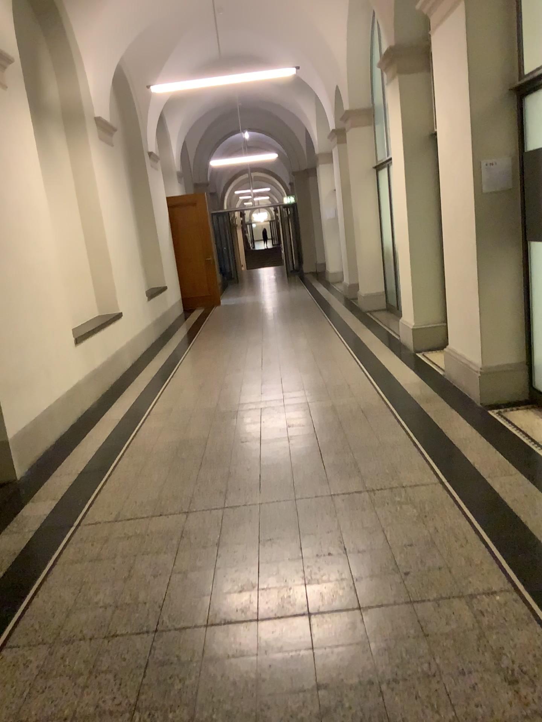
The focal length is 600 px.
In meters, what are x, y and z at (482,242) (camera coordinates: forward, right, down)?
(4.27, 1.50, -0.83)

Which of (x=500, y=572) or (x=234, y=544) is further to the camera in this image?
(x=234, y=544)

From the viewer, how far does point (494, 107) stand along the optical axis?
409 cm

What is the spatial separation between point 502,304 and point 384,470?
169 cm

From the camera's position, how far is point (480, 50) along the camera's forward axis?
4.00 m

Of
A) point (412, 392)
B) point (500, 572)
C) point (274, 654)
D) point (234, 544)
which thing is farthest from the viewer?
point (412, 392)

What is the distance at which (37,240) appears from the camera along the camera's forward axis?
483 centimetres

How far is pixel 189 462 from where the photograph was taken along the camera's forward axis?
13.4ft

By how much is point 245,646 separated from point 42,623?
35.1 inches

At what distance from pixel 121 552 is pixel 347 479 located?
4.36 feet

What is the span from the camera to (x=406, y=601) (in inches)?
92.0

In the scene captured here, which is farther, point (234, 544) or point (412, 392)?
point (412, 392)

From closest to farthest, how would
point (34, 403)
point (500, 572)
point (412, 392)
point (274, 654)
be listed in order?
point (274, 654) < point (500, 572) < point (34, 403) < point (412, 392)

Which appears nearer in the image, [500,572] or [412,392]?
[500,572]

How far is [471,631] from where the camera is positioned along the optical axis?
84.0 inches

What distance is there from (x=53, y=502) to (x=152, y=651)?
1690 millimetres

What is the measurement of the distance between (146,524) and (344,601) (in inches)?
50.4

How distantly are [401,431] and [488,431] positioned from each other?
0.57 metres

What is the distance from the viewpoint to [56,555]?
299 centimetres

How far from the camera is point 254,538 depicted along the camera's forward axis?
9.70 feet

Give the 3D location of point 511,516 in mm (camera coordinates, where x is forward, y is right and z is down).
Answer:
(2854, 1133, 747)

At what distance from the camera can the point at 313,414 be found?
4.76 meters

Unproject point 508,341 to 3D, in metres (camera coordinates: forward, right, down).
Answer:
(4.46, 1.75, -0.13)
